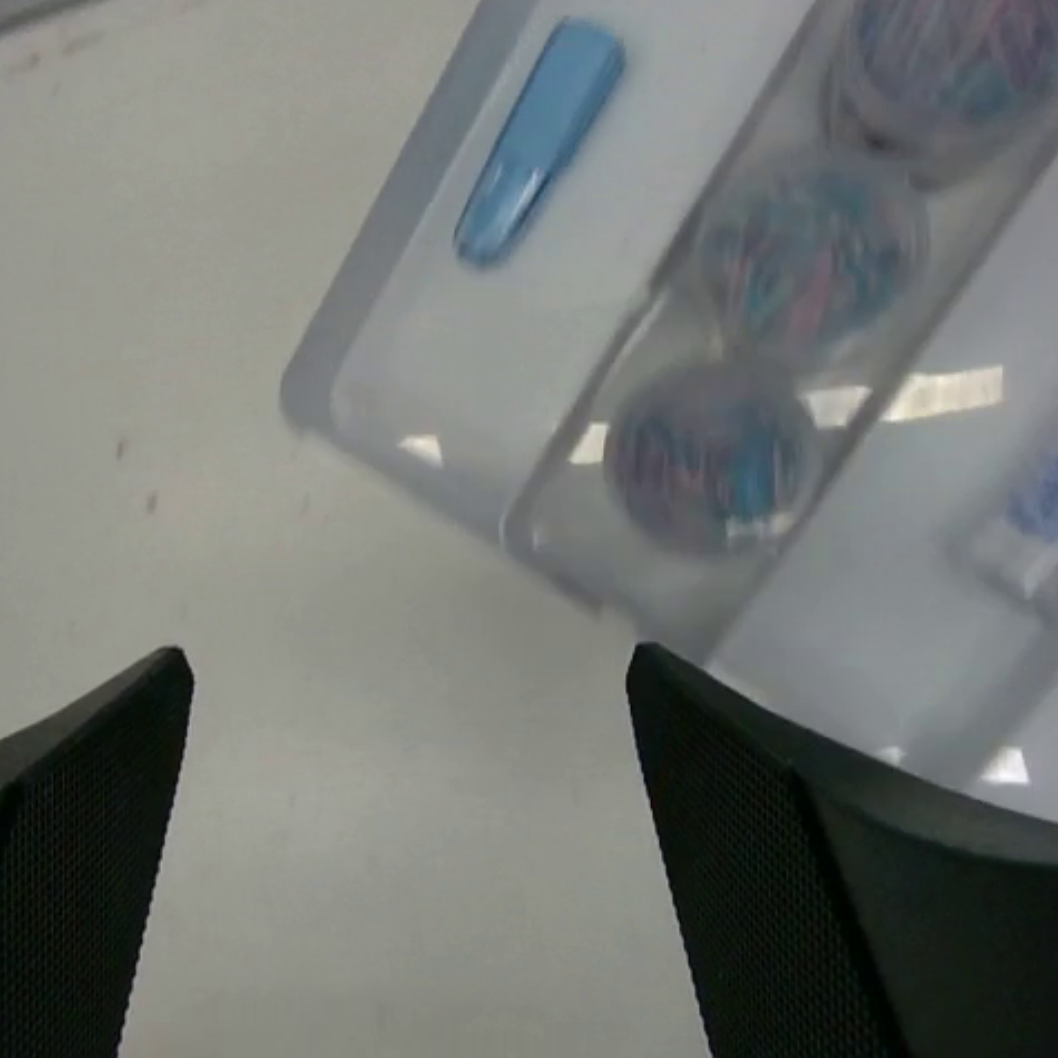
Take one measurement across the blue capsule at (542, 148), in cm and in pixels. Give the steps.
True span ≈ 2.6 cm
Edges: (502, 127), (569, 163)
Apparent span = √((569 − 502)² + (163 − 127)²) = 76 px
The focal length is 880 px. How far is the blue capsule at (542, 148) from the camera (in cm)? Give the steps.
Depth = focal length × true span / apparent span = 880 × 2.6 / 76 = 30.1 cm
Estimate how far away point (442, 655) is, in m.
0.339
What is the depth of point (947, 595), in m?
0.280
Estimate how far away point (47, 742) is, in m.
0.101
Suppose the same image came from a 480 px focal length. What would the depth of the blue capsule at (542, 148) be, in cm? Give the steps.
Depth = focal length × true span / apparent span = 480 × 2.6 / 76 = 16.4 cm
